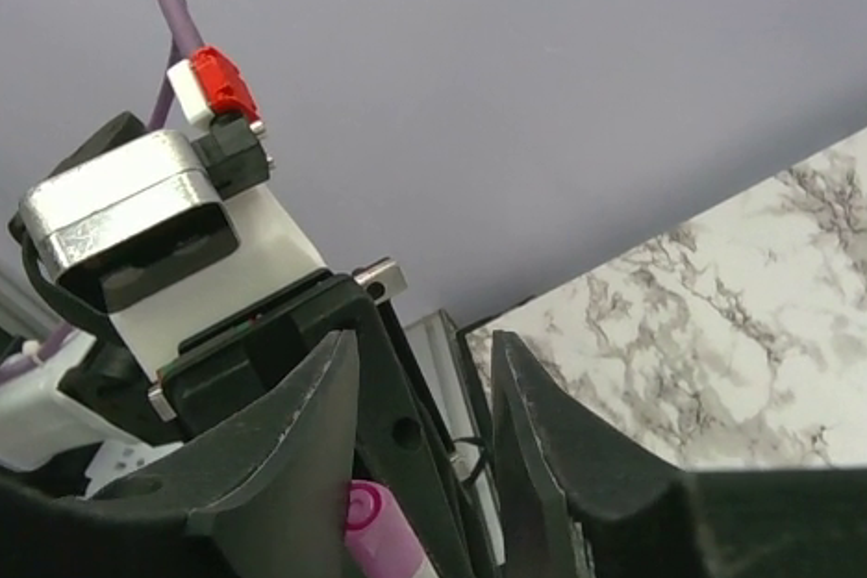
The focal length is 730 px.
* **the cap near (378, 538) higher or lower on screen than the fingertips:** lower
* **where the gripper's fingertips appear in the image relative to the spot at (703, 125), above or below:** below
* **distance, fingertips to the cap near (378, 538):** 1.5 in
